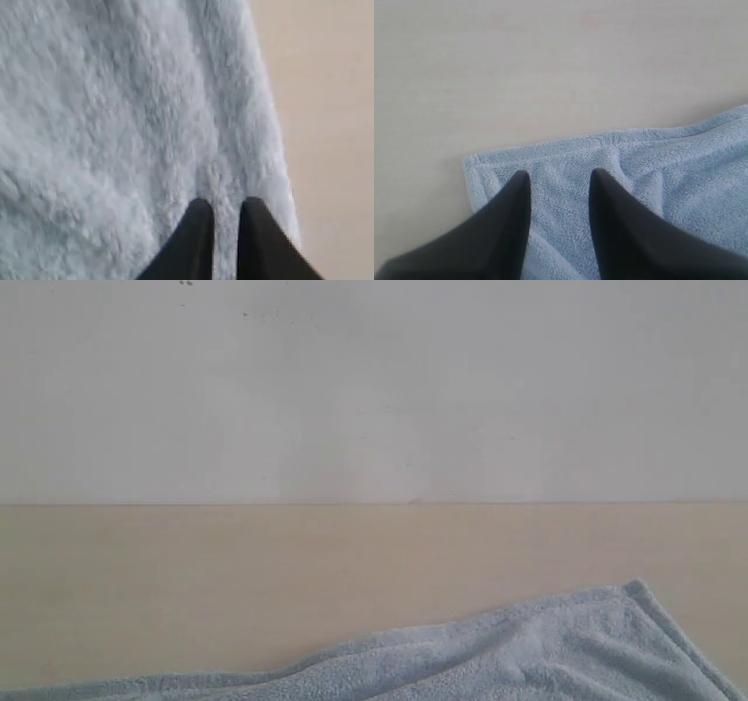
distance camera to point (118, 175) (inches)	6.2
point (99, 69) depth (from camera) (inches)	5.9
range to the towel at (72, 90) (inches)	5.9
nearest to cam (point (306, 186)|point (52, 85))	point (52, 85)
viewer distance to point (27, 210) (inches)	6.0
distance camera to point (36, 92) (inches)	5.8
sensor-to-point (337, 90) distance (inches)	6.5
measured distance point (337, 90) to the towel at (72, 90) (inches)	3.6
